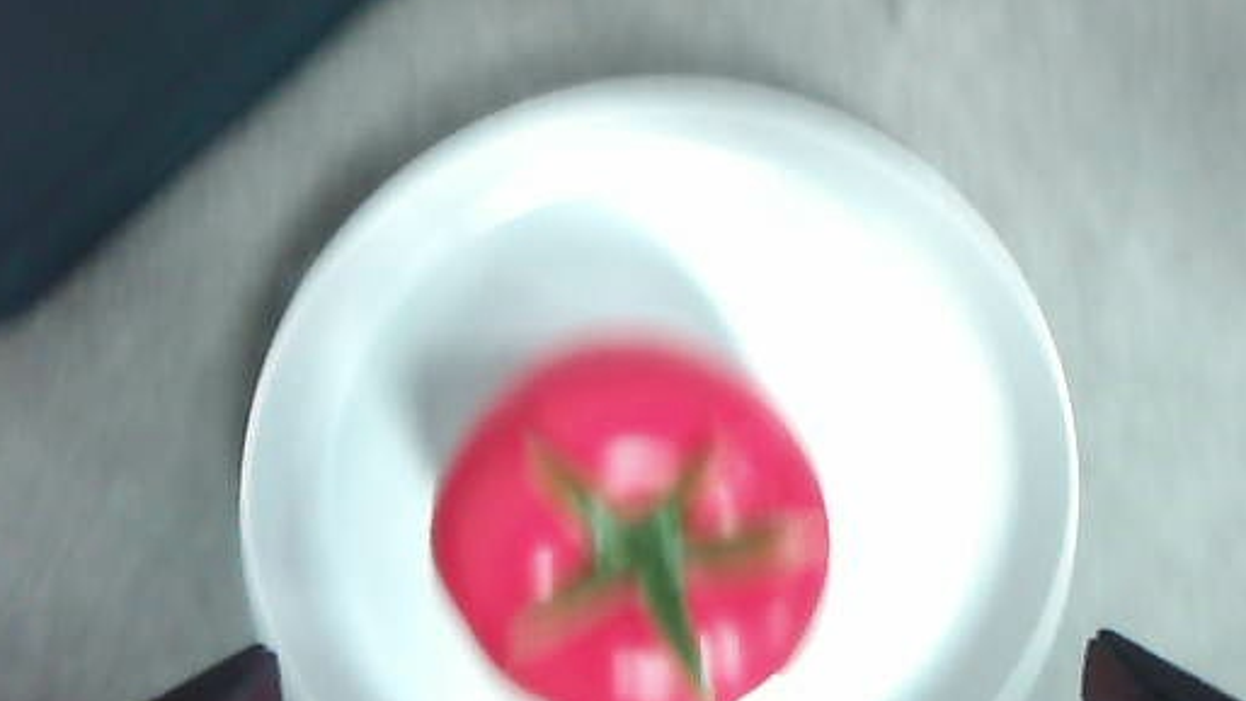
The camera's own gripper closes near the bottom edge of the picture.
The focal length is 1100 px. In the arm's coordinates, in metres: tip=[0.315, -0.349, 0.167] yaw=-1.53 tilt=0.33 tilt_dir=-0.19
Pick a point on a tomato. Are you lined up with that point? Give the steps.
Tomato: at (633, 537)
Going straight down, the gripper lands at: (661, 557)
Error right in the image ≈ -0.005 m
Error up in the image ≈ 0.003 m
Image right, in the arm's axes = (cos(yaw), sin(yaw)) = (cos(-1.53), sin(-1.53)) = (0.041, -0.999)
Image up, in the arm's axes = (-sin(yaw), cos(yaw)) = (0.999, 0.041)
Move = error right × image right + error up × image up = -0.005 × (0.041, -0.999) + 0.003 × (0.999, 0.041) = (0.003, 0.005) m
Target = tip + move = (0.315, -0.349) + (0.003, 0.005) = (0.318, -0.344) m
Distance to move = √(0.003² + 0.005²) = 0.006 m
Lined up (within 0.02 m)? 0.006 < 0.02, so yes
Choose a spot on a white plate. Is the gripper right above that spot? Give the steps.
White plate: at (735, 219)
Going straight down, the gripper lands at: (661, 557)
Error right in the image ≈ 0.021 m
Error up in the image ≈ 0.067 m
Image right, in the arm's axes = (cos(yaw), sin(yaw)) = (cos(-1.53), sin(-1.53)) = (0.041, -0.999)
Image up, in the arm's axes = (-sin(yaw), cos(yaw)) = (0.999, 0.041)
Move = error right × image right + error up × image up = 0.021 × (0.041, -0.999) + 0.067 × (0.999, 0.041) = (0.068, -0.018) m
Target = tip + move = (0.315, -0.349) + (0.068, -0.018) = (0.383, -0.367) m
Distance to move = √(0.068² + (-0.018)²) = 0.070 m
Lined up (within 0.02 m)? 0.070 ≥ 0.02, so no
